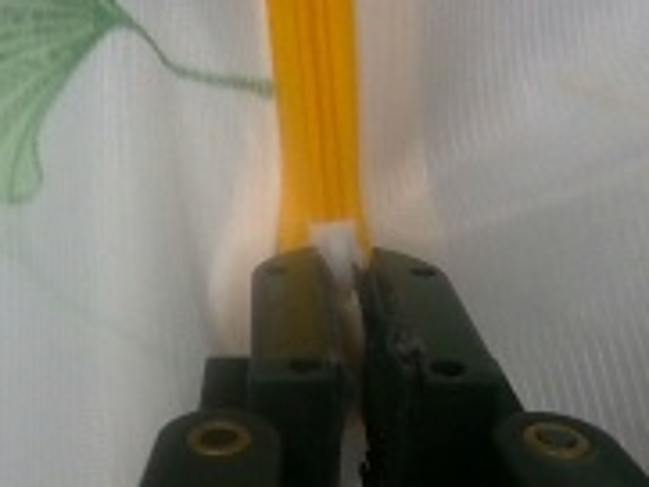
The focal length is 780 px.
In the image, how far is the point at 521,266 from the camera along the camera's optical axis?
103mm

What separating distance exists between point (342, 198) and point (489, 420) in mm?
38

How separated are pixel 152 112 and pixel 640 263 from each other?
66mm

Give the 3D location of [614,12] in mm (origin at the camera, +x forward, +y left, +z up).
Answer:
(111, -39, 31)

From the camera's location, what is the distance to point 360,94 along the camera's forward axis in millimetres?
105

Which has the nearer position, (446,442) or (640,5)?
(446,442)

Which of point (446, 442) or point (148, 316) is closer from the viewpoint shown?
point (446, 442)

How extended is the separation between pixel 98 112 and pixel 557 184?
61 mm

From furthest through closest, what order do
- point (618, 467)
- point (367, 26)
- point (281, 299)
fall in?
point (367, 26), point (281, 299), point (618, 467)

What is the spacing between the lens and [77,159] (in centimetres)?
10.0

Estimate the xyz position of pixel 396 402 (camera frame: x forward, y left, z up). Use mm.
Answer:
(77, -7, -16)

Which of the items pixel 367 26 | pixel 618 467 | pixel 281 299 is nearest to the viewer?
pixel 618 467

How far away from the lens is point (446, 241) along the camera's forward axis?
0.343 feet

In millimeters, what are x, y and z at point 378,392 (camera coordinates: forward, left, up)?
(84, -6, -16)

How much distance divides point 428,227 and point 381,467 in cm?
3.7

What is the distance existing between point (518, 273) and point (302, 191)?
30 mm

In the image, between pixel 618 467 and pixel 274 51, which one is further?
pixel 274 51

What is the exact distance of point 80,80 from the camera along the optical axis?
0.10 meters

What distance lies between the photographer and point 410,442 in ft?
0.24

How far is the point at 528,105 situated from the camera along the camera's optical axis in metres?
0.11

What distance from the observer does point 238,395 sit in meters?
0.08

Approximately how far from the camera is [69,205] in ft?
0.32
